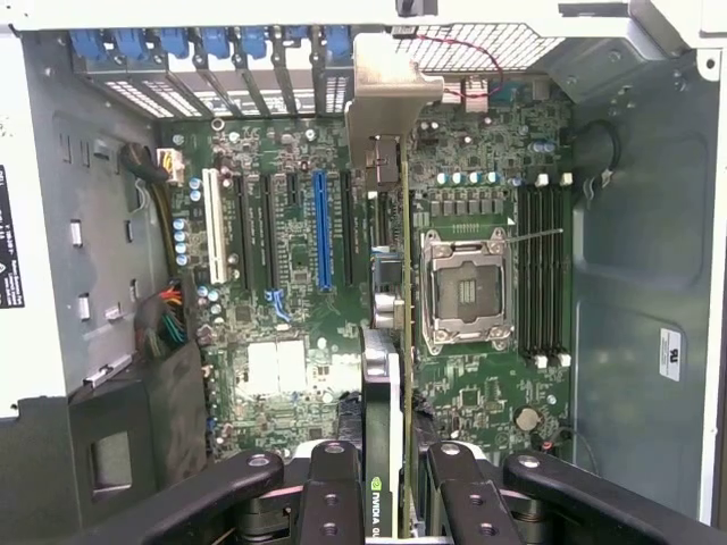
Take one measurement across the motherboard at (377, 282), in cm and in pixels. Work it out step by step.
Physical span ≈ 30.6 cm
Endpoints: (194, 303), (569, 261)
Span in pixels = √((569 - 194)² + (303 - 261)²) = 377 px
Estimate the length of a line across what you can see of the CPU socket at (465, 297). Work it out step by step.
Physical span ≈ 8.5 cm
Endpoints: (463, 240), (468, 342)
Span in pixels = √((468 - 463)² + (342 - 240)²) = 102 px
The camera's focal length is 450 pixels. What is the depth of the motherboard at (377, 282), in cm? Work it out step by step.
Distance = focal length · physical span / span in pixels = 450 · 30.6 / 377 = 36.5 cm
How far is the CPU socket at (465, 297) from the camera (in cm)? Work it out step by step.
Distance = focal length · physical span / span in pixels = 450 · 8.5 / 102 = 37.5 cm
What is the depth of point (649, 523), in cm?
7.8
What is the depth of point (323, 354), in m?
0.366
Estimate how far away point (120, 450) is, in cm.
23.1
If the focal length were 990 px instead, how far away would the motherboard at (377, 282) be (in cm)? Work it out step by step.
Distance = focal length · physical span / span in pixels = 990 · 30.6 / 377 = 80.4 cm
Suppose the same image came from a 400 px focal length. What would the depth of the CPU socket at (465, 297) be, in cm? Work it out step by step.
Distance = focal length · physical span / span in pixels = 400 · 8.5 / 102 = 33.3 cm
